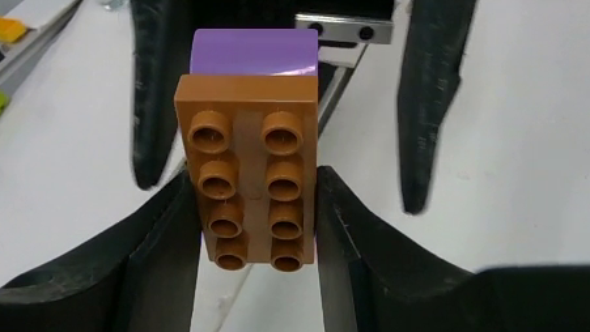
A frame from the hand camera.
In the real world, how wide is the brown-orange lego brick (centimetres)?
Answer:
3.1
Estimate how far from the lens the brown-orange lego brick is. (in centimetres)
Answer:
11.9
